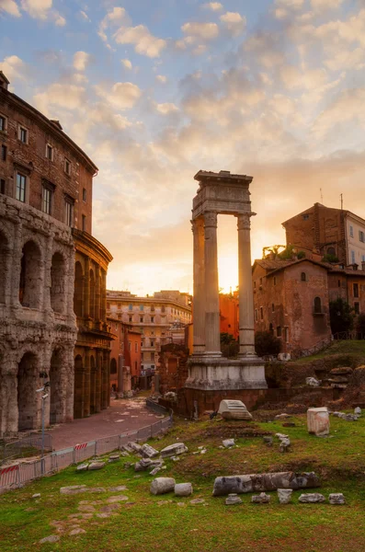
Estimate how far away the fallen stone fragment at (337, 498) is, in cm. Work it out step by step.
Opposite edges: (328, 499), (345, 499)
Physical span ≈ 34.5 cm
Apparent span = 345 - 328 = 17 px
Focal length ≈ 520 px
Distance = focal length · physical span / apparent span = 520 · 34.5 / 17 = 1055.3 cm
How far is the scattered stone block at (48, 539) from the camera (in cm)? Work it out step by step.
Opposite edges: (39, 541), (59, 538)
Physical span ≈ 37.9 cm
Apparent span = √((59 - 39)² + (541 - 538)²) = 20 px
Distance = focal length · physical span / apparent span = 520 · 37.9 / 20 = 985.4 cm
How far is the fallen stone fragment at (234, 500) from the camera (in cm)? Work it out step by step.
Opposite edges: (224, 501), (241, 499)
Physical span ≈ 35.8 cm
Apparent span = √((241 - 224)² + (501 - 499)²) = 17 px
Distance = focal length · physical span / apparent span = 520 · 35.8 / 17 = 1095.1 cm
